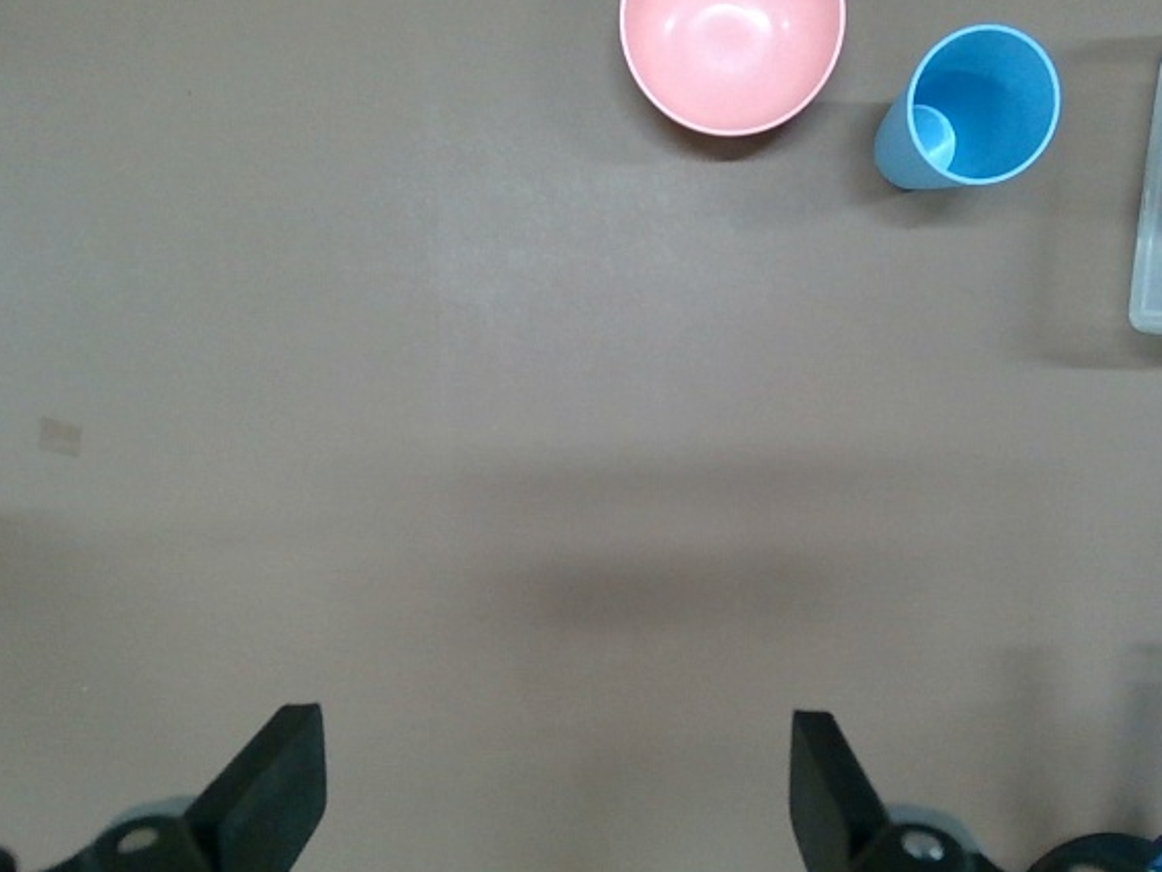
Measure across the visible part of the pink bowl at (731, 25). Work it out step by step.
Actual size ≈ 13.2 cm
Edge pixels: (623, 38), (842, 38)
Size in pixels = 842 - 623 = 219 px
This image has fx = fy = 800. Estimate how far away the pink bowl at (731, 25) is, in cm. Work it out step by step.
Distance = focal length · actual size / size in pixels = 800 · 13.2 / 219 = 48.2 cm
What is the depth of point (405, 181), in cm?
53.9
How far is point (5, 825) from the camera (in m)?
0.615
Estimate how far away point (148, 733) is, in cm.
60.2
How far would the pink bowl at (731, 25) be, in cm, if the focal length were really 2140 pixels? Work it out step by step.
Distance = focal length · actual size / size in pixels = 2140 · 13.2 / 219 = 129.0 cm
